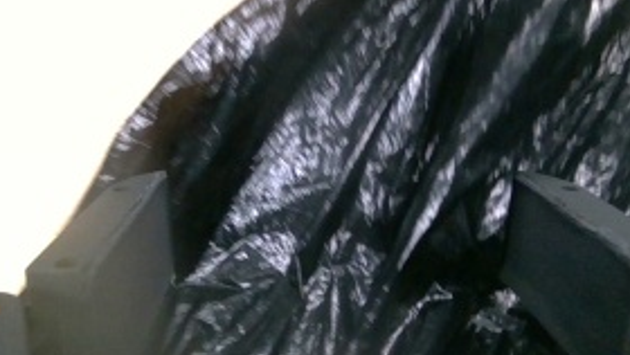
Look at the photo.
Input: does the spot at pixel (520, 14) exceed 30 centimetres in distance from the camera
Output: no
Input: What's the distance from my viewpoint to the spot at pixel (475, 232)? Give it in centimeters.
Output: about 13 centimetres
Input: how far the spot at pixel (615, 225) from the spot at pixel (480, 214)
Give it in centimeters.
Output: about 5 centimetres
Input: the spot at pixel (615, 225) or the spot at pixel (606, 187) nearer to camera
Output: the spot at pixel (615, 225)
Input: Looking at this photo, is the spot at pixel (480, 214) or the spot at pixel (601, 216) farther from where the picture was taken?
Output: the spot at pixel (480, 214)
Input: Camera distance of the spot at pixel (518, 82)? Give it in centimeters.
Output: about 14 centimetres
